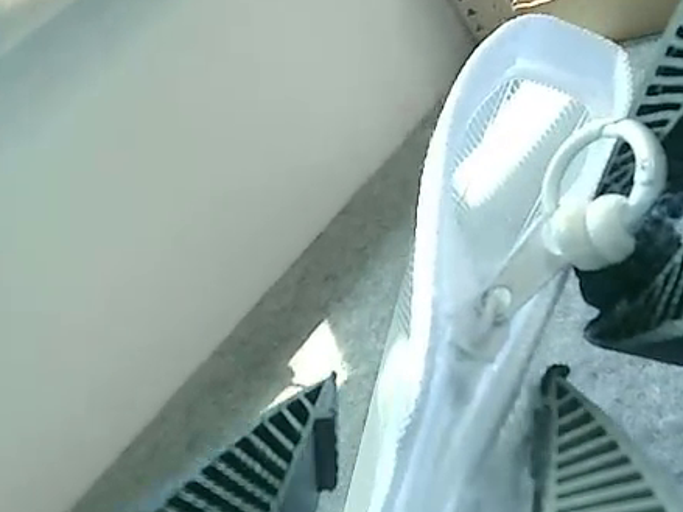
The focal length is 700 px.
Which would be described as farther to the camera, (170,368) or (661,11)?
(170,368)

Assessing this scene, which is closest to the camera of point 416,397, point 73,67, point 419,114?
point 416,397

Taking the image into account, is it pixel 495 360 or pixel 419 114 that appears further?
pixel 419 114

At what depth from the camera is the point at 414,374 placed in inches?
4.80

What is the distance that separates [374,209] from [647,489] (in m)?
0.480

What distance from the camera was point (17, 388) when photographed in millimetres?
471

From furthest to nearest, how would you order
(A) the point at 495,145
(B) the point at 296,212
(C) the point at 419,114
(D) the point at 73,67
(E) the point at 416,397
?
(C) the point at 419,114 → (B) the point at 296,212 → (D) the point at 73,67 → (A) the point at 495,145 → (E) the point at 416,397

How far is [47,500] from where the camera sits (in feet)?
1.601

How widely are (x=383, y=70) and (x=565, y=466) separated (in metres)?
0.542

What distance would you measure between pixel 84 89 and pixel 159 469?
0.253 m

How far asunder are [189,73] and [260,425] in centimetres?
43.5

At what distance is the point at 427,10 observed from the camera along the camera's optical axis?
0.625 metres

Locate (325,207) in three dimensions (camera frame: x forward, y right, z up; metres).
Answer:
(0.591, -0.013, 0.040)

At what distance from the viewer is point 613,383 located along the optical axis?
296 mm

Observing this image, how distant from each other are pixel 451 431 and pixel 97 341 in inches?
16.38

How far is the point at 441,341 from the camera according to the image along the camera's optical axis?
0.124 metres

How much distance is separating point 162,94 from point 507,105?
35.8 centimetres

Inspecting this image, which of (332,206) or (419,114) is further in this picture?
(419,114)

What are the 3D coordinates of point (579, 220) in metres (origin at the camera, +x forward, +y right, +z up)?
(0.119, 0.041, 0.006)

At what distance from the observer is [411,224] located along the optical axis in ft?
1.669

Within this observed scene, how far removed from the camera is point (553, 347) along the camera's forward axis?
0.333 metres

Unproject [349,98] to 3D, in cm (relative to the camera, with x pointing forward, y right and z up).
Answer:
(59.1, 0.7, 13.0)

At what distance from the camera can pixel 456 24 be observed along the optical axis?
2.120 ft
